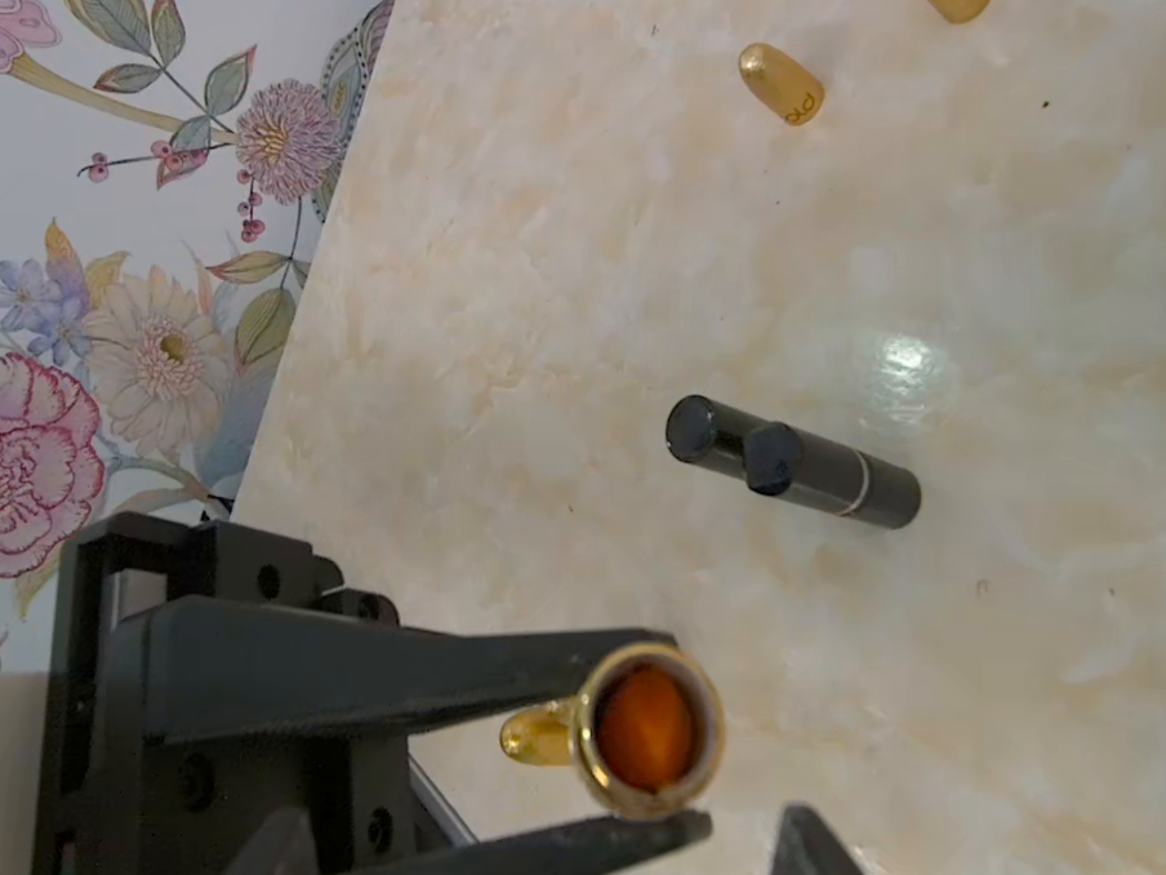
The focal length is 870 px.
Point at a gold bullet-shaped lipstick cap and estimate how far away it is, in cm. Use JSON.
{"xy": [780, 81], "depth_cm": 33.5}
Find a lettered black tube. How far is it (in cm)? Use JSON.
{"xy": [797, 469], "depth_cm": 23.9}
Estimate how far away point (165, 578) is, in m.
0.158
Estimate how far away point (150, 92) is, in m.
0.629
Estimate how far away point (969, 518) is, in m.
0.271
